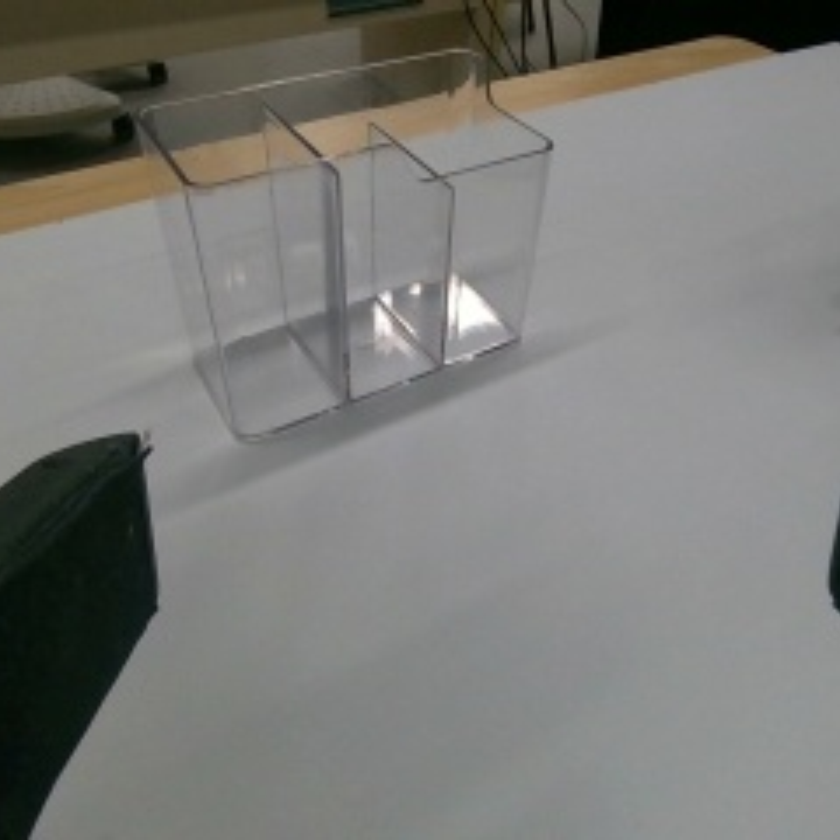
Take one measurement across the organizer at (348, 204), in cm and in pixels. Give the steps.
Physical size ≈ 11.3 cm
Edge pixels: (331, 74), (399, 381)
Size in pixels = √((399 - 331)² + (381 - 74)²) = 314 px
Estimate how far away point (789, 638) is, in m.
0.223
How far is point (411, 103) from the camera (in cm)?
28.3
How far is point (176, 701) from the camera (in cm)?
20.5
